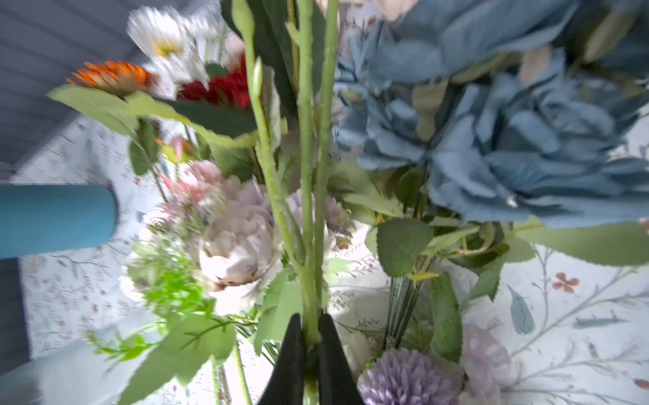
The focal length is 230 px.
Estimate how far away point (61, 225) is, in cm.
31.3
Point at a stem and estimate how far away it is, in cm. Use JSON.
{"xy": [244, 385], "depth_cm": 27.7}
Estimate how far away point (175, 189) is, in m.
0.240
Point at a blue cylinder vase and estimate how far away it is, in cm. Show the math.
Location: (52, 218)
Edges: (58, 185), (58, 250)
Size in pixels = 250 − 185 = 65 px
Real size ≈ 8.8 cm
Distance = focal length × real size / size in pixels = 230 × 8.8 / 65 = 31.1 cm
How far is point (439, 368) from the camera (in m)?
0.140
